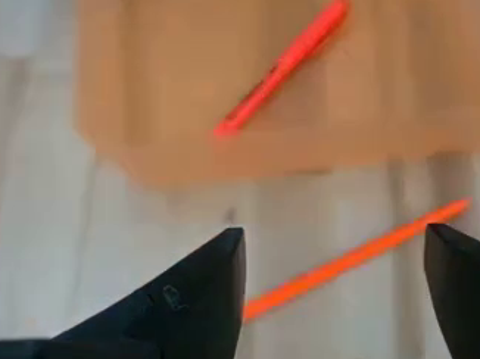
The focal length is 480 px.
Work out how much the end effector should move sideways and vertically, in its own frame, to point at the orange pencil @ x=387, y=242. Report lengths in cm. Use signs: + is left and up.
(-4.4, -7.4)
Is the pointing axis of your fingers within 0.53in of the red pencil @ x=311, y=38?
No
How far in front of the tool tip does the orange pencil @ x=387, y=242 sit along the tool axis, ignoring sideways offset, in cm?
13.4
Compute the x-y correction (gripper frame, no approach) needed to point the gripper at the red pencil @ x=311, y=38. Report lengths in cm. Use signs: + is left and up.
(-0.3, 2.6)
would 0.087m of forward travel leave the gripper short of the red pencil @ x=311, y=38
Yes
